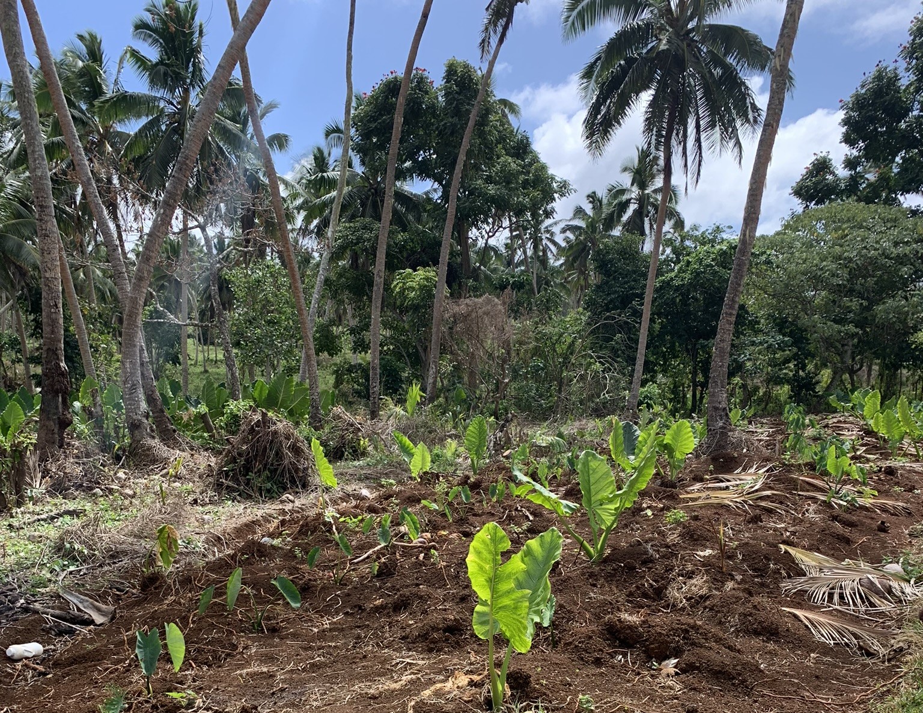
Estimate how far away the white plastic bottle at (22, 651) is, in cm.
342.4
